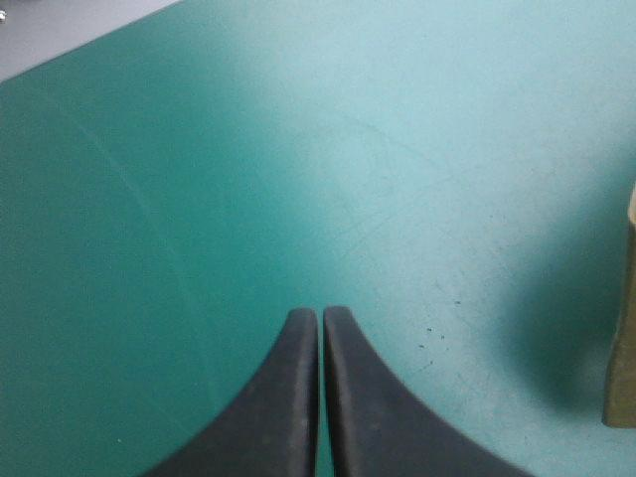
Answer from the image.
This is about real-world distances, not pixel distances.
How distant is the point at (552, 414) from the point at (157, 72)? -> approx. 48.1 cm
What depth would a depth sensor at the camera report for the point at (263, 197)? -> approx. 44.5 cm
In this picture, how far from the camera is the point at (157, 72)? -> approx. 53.3 cm
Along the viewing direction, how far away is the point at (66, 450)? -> approx. 38.7 cm
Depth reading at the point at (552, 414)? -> approx. 33.5 cm
